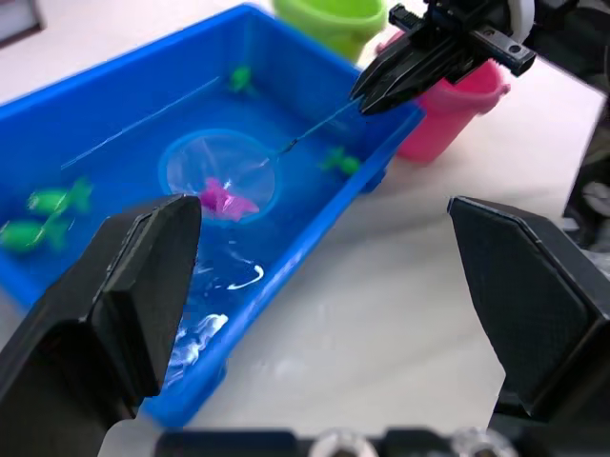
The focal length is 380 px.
Let me know whether the surface at column 458, row 110 is farther from the camera than 60 centimeters. Answer yes or no.

no

camera to the surface at column 564, row 407 distance pls
Report lengths in centimetres. Number only.

6.2

Who's farther from the camera here, the surface at column 220, row 23 or the surface at column 488, row 313?

surface at column 220, row 23

Is the surface at column 233, row 323 less than 38 centimeters from the camera? Answer yes or no.

yes

The surface at column 233, row 50 and the surface at column 179, row 200: which of them is farther from the lens?

surface at column 233, row 50

